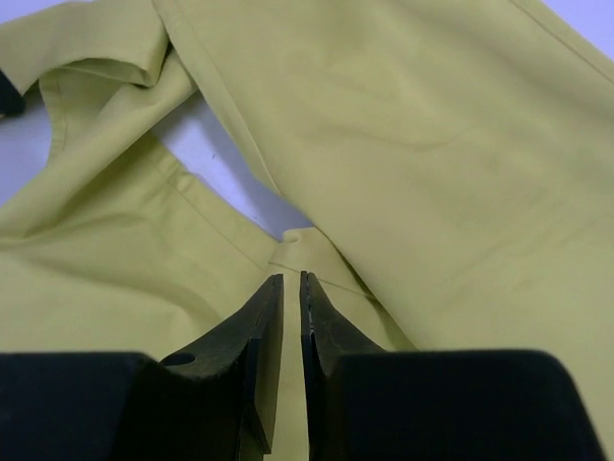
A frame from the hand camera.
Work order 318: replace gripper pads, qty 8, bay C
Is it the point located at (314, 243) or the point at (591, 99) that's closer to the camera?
point located at (314, 243)
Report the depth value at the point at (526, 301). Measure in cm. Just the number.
23.3
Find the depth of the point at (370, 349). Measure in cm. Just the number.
8.0
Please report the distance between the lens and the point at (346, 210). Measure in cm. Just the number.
22.0
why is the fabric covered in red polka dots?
It isn't, the fabric is a plain yellowish color with no dots.
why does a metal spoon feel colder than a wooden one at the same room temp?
Metal conducts heat away from your hand faster than wood does.
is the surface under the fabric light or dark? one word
Light
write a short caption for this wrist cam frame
A robot gripper's dark jaws hover over a loosely folded piece of fabric.
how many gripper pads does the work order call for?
8 pads
